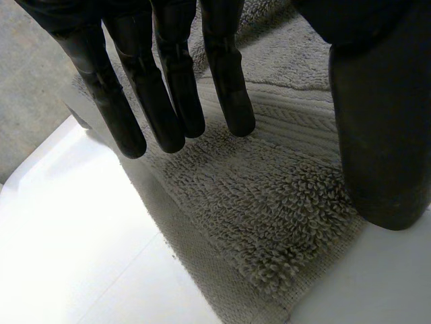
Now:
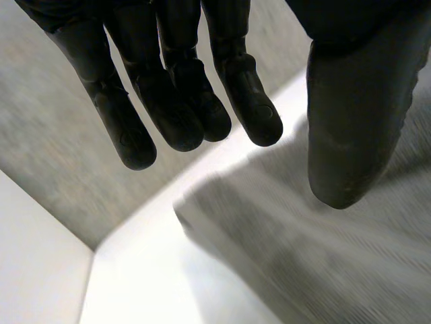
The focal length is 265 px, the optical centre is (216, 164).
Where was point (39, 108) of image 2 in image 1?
out of view
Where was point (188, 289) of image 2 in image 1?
[85, 183]
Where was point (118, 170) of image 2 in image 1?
[11, 89]
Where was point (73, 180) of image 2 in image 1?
out of view
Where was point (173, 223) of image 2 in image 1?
[79, 134]
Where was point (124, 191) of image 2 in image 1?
[26, 114]
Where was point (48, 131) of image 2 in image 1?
out of view
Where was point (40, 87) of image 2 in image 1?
out of view
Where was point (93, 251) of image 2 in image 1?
[3, 183]
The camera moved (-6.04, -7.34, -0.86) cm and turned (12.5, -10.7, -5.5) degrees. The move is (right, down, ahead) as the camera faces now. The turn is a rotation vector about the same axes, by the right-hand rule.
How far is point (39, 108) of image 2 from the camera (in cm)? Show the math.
Same point in image 1: out of view, so can't triangulate
Depth by eye ≈ 54.0 cm
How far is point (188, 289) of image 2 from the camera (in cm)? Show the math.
Same point in image 1: (85, 183)
Lens distortion: small
Without the rotation = (85, 183) rotated by (-12.5, 10.7, 5.5) degrees = (135, 229)
Shift in y = 229 - 289 = -60 px
Pixels from centre = 229 - 164 = 65 px
Depth = (focal length * move down - pixels from centre * move ahead) / shift = (265 * (-7.34) - 65 * (-0.86)) / (-60) = (-1945.1 - (-55.9)) / (-60) = -1889.2 / (-60) = 31.5 cm
